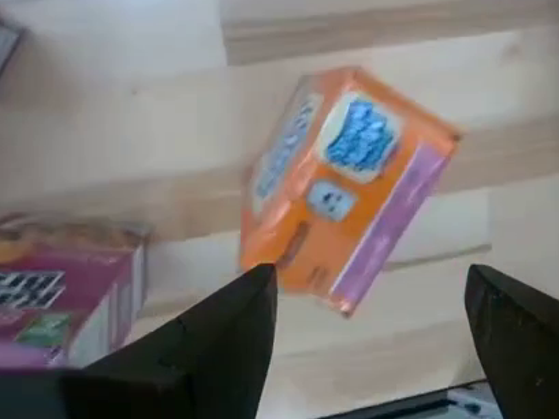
Am I, at my fingertips, closer than 20 millimeters to the orange box at (342, 179)? Reply YES or NO.
NO.

Am I, at my fingertips, closer than 190 millimeters to the Raisin Bran box at (25, 299)? Reply YES or NO.
YES.

